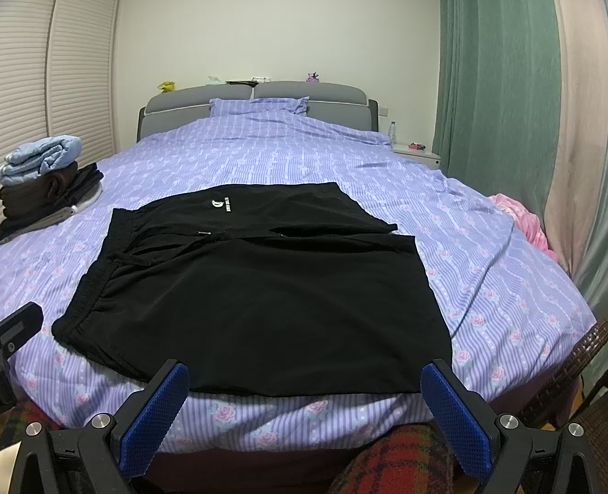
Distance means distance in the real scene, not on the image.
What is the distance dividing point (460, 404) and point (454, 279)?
381 mm

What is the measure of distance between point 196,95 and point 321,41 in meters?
1.12

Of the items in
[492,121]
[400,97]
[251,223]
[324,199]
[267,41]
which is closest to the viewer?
[251,223]

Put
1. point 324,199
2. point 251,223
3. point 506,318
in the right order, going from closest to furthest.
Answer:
point 506,318 < point 251,223 < point 324,199

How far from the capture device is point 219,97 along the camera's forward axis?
6.247 ft

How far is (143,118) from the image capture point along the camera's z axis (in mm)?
1877

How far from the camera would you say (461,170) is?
1.79 m

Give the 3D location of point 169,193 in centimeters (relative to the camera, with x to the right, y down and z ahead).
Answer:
(-32.9, -13.7, 62.9)

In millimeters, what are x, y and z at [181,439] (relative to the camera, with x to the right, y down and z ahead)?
(-136, 206, 233)

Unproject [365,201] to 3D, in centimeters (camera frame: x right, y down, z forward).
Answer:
(14.0, -10.5, 62.9)

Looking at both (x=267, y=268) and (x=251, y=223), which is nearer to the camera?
(x=267, y=268)

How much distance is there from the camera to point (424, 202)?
630 mm

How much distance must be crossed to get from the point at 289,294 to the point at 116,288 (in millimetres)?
251

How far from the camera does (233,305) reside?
0.33 metres

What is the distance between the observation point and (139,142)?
66.24 inches

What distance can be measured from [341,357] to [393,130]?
2427 mm

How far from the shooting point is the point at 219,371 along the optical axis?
26.1 cm

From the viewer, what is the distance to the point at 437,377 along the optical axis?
0.09m

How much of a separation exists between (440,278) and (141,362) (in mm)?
425

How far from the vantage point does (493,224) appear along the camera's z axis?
592 mm

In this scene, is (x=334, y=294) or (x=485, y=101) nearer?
(x=334, y=294)

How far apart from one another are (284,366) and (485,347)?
26.3 centimetres

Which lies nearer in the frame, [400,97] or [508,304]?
[508,304]
